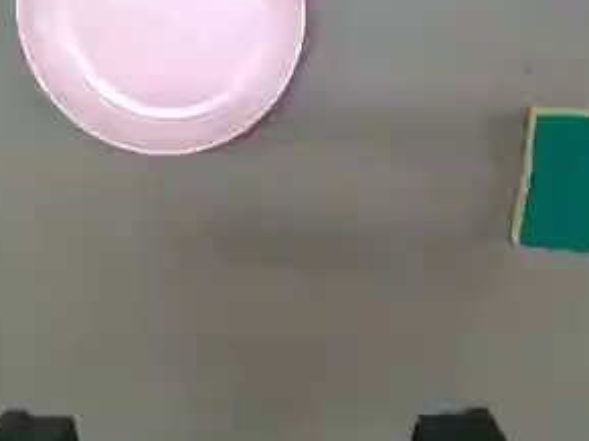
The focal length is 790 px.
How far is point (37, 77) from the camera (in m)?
0.547
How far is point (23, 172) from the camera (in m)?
0.592
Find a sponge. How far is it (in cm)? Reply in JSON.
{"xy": [573, 181], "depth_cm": 55.8}
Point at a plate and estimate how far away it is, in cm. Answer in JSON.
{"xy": [160, 5], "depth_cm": 55.2}
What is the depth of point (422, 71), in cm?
56.5
